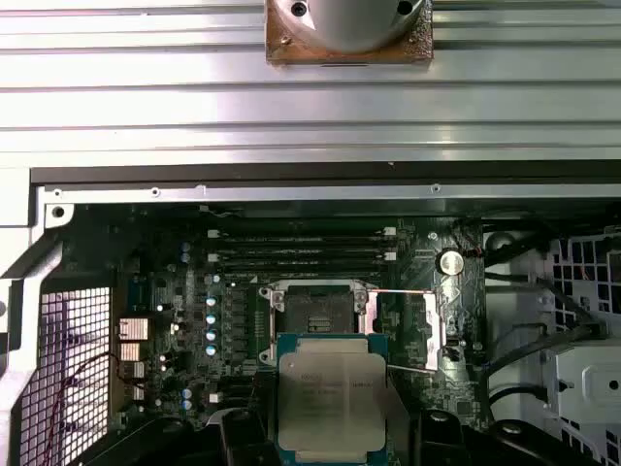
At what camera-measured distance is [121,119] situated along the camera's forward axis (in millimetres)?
366

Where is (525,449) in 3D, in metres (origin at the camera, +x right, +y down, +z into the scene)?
(0.056, 0.055, 0.098)

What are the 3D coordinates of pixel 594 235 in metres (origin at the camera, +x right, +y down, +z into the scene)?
(0.213, -0.001, 0.284)

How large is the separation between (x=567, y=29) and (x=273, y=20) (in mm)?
279

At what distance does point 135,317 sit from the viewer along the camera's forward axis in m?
0.305

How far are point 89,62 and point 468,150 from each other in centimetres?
37.2

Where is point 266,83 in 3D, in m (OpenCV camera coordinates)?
(-0.040, -0.146, 0.366)

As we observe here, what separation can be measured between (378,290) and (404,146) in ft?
0.450

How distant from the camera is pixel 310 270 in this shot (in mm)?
332

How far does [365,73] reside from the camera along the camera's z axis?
0.365 metres

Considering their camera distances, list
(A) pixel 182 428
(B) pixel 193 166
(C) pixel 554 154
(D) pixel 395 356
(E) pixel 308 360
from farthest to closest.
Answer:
(C) pixel 554 154 → (D) pixel 395 356 → (B) pixel 193 166 → (E) pixel 308 360 → (A) pixel 182 428

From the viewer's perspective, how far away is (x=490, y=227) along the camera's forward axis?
348mm

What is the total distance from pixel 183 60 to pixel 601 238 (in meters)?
0.385

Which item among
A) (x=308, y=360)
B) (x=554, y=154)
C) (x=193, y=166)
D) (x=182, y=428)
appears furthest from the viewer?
(x=554, y=154)

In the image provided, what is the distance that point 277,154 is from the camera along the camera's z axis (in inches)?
14.28

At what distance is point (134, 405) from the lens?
316 mm

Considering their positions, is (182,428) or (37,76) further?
(37,76)

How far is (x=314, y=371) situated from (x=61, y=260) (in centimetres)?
15.3

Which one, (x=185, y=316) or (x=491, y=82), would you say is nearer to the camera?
(x=185, y=316)

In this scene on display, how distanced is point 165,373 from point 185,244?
0.366 ft

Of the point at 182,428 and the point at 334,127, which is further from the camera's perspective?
the point at 334,127

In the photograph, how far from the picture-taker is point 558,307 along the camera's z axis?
327 mm

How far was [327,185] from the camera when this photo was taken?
188 millimetres
